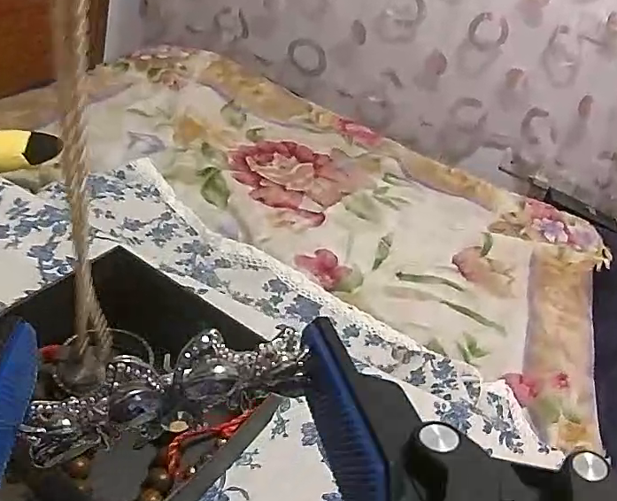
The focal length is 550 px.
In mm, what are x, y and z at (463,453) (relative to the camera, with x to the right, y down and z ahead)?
(26, 32, 80)

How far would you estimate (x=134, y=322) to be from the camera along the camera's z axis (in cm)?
31.3

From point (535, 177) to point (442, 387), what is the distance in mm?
1609

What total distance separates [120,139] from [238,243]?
359 millimetres

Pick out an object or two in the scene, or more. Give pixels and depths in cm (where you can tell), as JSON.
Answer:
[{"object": "necklace", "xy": [76, 147]}, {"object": "silver jeweled hair clip", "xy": [172, 381]}, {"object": "flowered bedspread", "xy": [349, 200], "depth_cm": 111.4}]

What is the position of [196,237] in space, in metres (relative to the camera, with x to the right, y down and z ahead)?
(-0.168, -0.019, 0.806)

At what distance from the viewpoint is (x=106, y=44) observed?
7.052 feet

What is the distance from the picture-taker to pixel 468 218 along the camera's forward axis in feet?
3.89

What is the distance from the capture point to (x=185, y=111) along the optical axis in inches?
46.49

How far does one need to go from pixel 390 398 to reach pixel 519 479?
0.093 feet

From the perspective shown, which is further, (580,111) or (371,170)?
(580,111)

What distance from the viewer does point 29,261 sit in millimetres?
349

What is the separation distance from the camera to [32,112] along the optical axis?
3.097ft

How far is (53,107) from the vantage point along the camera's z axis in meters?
0.99

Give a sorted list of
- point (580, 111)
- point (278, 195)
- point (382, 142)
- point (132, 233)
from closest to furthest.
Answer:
point (132, 233) → point (278, 195) → point (382, 142) → point (580, 111)

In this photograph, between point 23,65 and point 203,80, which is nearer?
point 23,65

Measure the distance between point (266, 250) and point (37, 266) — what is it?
56.0 centimetres

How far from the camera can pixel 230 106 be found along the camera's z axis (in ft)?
4.21
